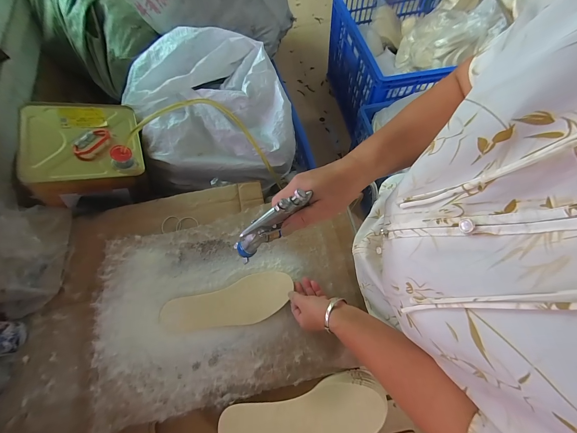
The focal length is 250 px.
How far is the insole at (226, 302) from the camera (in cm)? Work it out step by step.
Edge pixels: (163, 325), (294, 284)
True span ≈ 28.0 cm
Span in the image = sqrt((294 - 163)^2 + (325 - 284)^2) = 137 px
Distance = focal length * true span / span in the image = 250 * 28.0 / 137 = 51.1 cm
